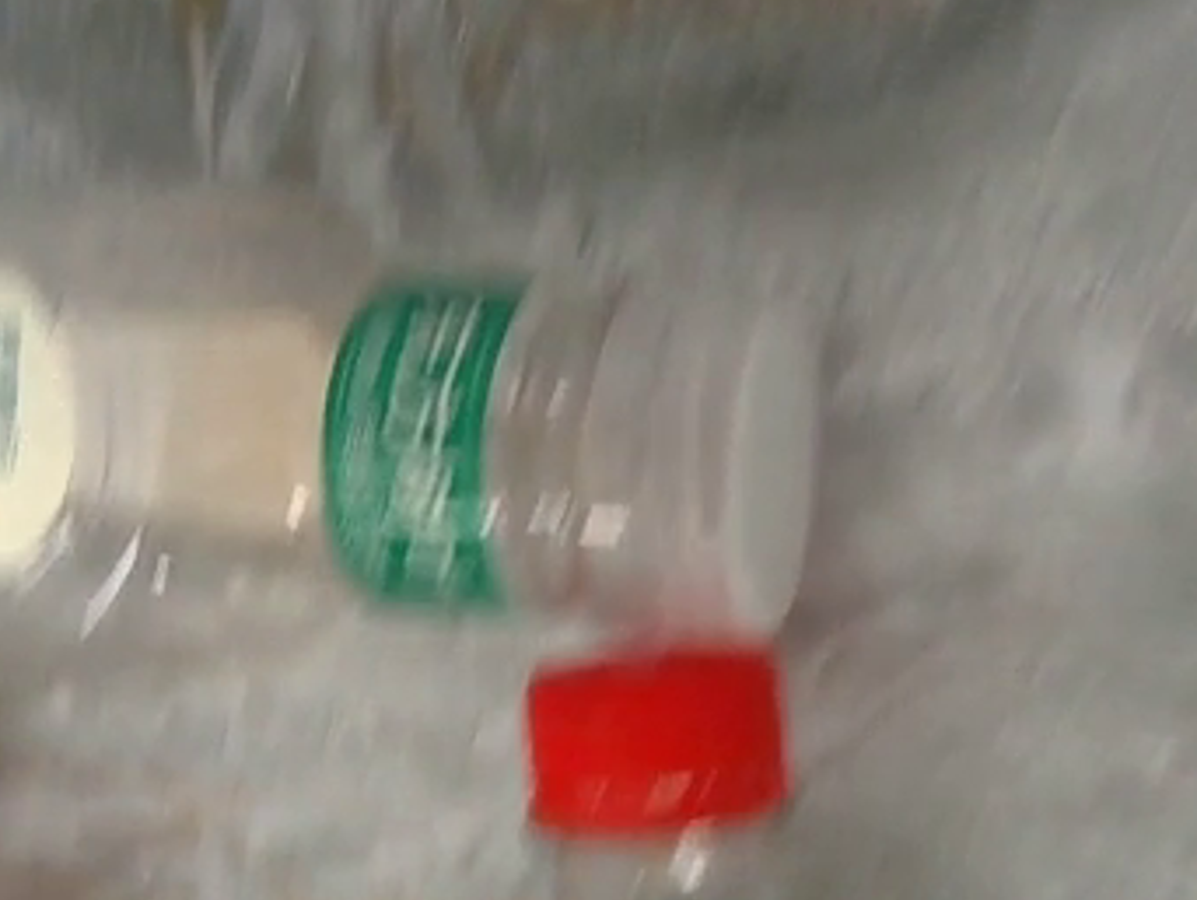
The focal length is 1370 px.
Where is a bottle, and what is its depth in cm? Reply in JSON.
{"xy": [26, 428], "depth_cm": 14.4}
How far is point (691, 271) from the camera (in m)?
0.187
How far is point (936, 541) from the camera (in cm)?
18.1
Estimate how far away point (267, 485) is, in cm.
15.5
